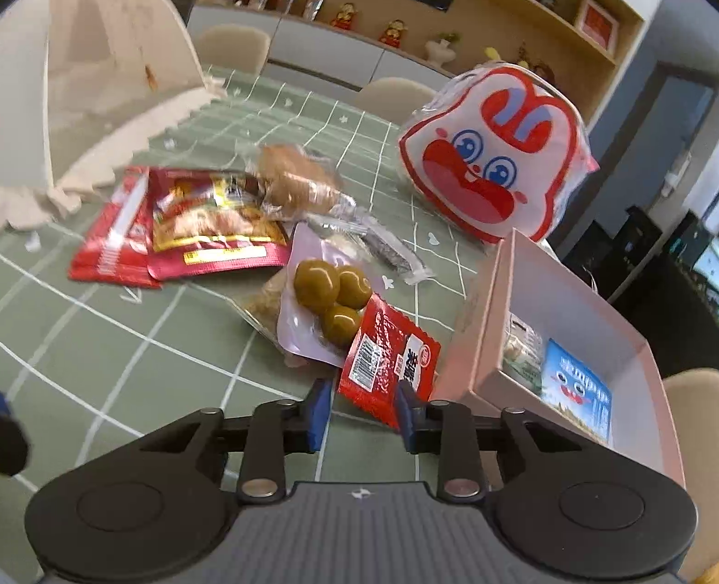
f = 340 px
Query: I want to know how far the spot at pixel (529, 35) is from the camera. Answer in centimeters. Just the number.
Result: 106.8
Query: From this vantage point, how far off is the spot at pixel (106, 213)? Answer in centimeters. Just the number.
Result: 18.8
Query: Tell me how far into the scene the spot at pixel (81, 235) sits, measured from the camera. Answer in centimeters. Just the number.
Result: 17.5
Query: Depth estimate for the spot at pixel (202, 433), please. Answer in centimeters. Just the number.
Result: 7.2
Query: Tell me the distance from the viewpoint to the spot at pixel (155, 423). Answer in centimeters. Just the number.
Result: 12.4
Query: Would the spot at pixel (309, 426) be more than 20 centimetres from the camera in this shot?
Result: no
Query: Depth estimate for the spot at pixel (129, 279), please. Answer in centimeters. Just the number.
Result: 16.7
